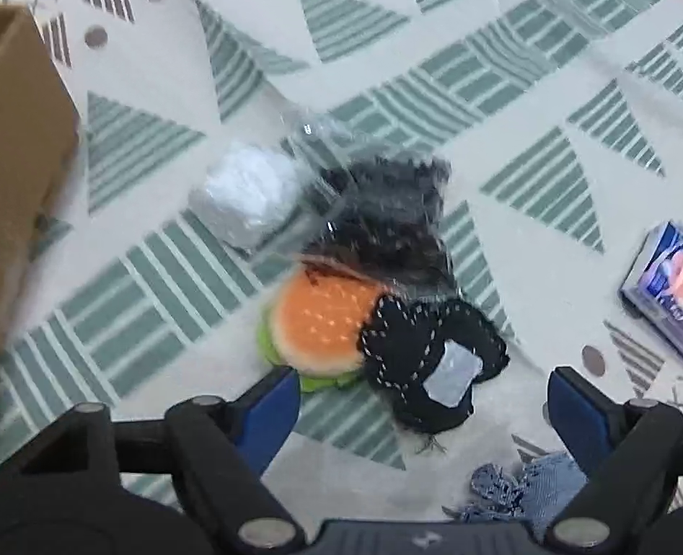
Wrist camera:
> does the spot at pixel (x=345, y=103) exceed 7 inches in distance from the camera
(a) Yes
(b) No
(a)
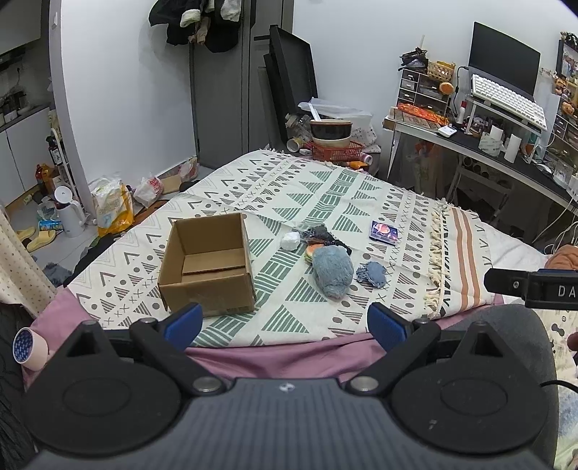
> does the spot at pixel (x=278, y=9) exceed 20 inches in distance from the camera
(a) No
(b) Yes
(b)
